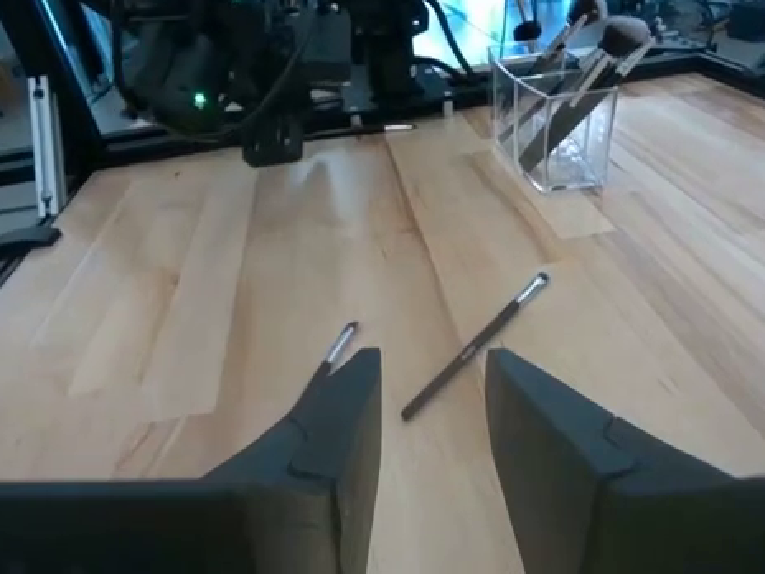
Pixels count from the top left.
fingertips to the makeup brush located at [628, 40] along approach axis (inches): 12.2
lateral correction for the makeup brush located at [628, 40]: right
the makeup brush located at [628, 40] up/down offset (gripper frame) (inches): up: 3.2
